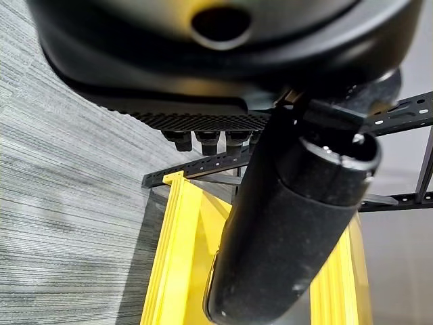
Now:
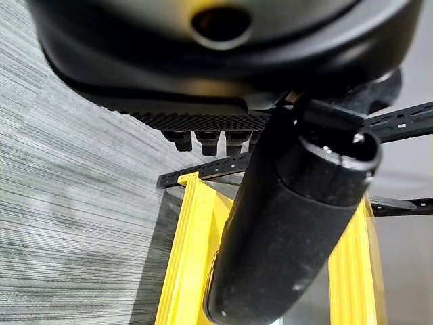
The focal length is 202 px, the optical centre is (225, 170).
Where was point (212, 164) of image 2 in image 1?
[196, 162]
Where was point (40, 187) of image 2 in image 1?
[17, 189]
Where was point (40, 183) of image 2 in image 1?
[17, 185]
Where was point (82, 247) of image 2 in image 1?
[63, 250]
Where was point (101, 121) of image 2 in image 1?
[81, 119]
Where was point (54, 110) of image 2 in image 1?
[30, 109]
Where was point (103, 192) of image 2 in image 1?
[84, 193]
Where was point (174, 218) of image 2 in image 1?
[161, 218]
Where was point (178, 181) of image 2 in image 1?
[164, 181]
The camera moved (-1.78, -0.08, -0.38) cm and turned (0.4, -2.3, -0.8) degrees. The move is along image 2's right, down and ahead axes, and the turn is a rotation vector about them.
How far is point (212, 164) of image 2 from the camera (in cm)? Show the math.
In image 1: (196, 162)
Lens distortion: small
Without the rotation = (196, 162) rotated by (-0.4, 2.3, 0.8) degrees = (204, 163)
Shift in x = 204 - 212 = -8 px, too small to triangulate
Estimated depth ≈ 57.5 cm
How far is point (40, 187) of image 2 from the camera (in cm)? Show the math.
In image 1: (17, 189)
Lens distortion: small
Without the rotation = (17, 189) rotated by (-0.4, 2.3, 0.8) degrees = (33, 187)
Shift in x = 33 - 40 = -7 px, too small to triangulate
Estimated depth ≈ 46.7 cm
